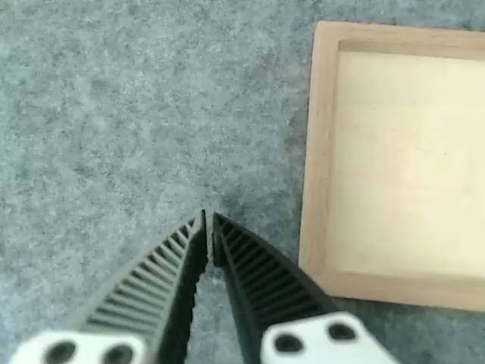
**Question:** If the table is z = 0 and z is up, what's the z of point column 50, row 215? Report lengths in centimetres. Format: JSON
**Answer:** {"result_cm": 0.0}

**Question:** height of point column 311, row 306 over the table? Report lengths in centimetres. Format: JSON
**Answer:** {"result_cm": 6.3}

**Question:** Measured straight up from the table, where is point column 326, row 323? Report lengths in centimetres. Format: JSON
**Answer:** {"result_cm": 7.3}

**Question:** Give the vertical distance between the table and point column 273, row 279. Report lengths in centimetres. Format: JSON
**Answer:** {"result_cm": 5.5}

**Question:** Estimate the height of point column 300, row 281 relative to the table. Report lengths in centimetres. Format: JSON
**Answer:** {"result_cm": 5.7}

